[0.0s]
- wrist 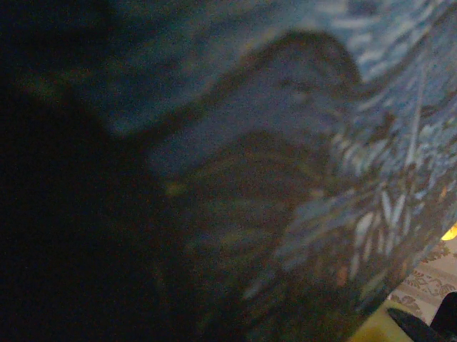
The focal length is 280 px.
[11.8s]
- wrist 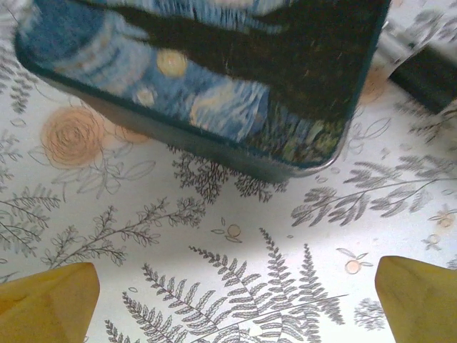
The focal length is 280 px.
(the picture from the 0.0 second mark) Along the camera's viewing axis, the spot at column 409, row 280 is 55 cm out.
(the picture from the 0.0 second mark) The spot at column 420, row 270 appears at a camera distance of 54 cm.
